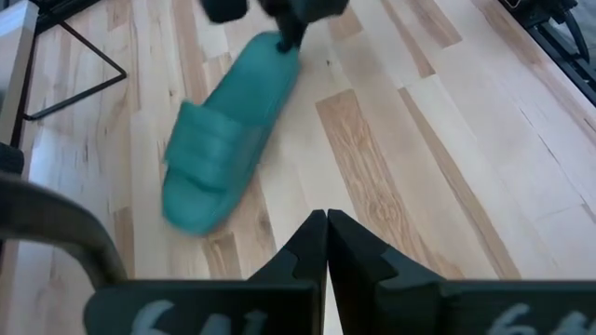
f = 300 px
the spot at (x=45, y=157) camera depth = 0.473 metres
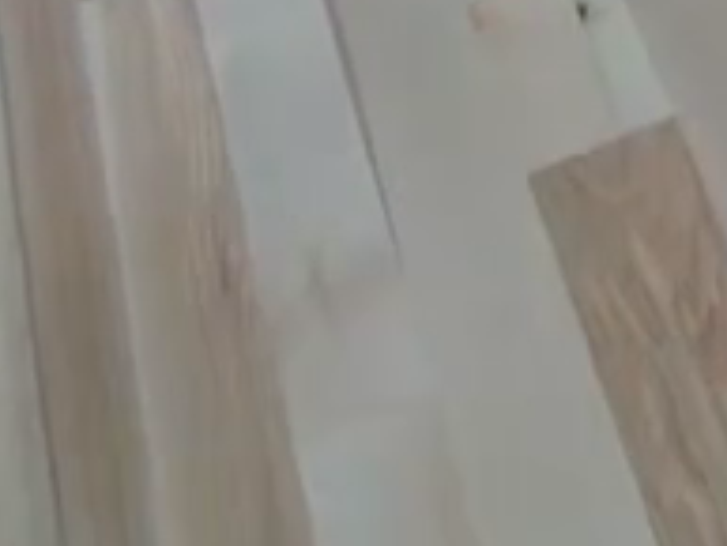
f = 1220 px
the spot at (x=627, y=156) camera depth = 0.354 metres
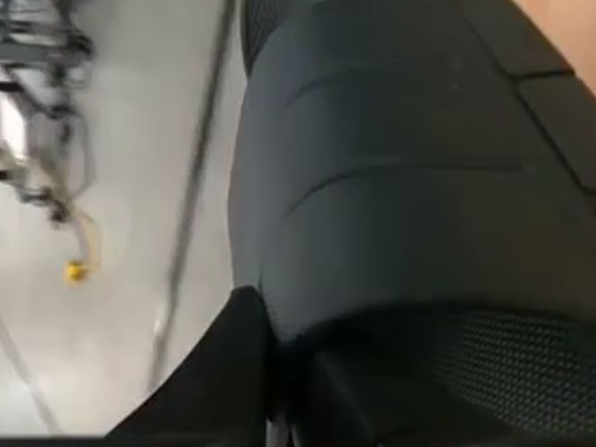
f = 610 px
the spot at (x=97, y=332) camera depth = 2.944 metres
